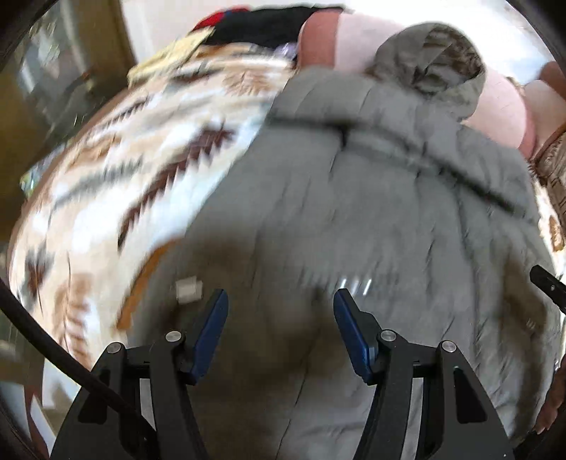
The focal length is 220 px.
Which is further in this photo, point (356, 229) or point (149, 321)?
point (356, 229)

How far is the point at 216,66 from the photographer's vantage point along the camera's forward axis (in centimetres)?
41.0

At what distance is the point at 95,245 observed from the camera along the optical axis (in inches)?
7.56

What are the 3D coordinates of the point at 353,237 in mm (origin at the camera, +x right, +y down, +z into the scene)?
(58, 1, 169)

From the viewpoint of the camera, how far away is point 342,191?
0.192 metres

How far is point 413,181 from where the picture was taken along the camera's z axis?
202mm

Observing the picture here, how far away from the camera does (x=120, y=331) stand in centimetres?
14.5

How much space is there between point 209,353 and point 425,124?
0.305 metres

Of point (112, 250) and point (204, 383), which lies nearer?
point (204, 383)

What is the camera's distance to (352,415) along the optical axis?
95 millimetres

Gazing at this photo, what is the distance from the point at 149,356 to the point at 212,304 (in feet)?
0.131

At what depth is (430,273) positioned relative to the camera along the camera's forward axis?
0.148 meters

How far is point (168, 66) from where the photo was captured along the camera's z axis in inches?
17.64

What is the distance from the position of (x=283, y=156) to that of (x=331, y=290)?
139 mm

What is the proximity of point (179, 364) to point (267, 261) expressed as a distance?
106mm

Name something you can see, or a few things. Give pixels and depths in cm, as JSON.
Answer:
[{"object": "blurred jacket", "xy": [371, 219], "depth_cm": 17.6}]

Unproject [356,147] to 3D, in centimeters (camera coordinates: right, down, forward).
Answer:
(8.3, -9.8, 21.6)

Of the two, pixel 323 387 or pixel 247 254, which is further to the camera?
pixel 247 254
